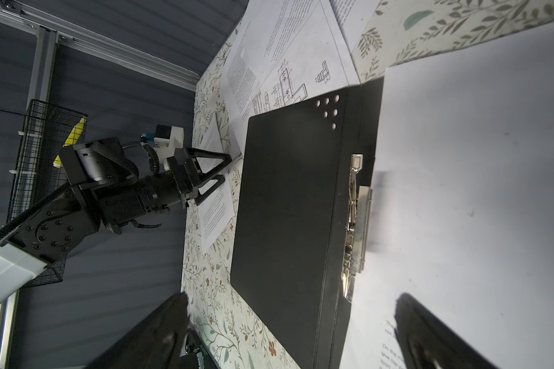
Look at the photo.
Q1. To line up with the gripper, should the metal clip at (360, 199) travel right or left across the picture?
A1. left

Q2. Would the fingertips end up beyond the metal clip at (360, 199) if the gripper moved forward exactly 40 mm?
A2. no

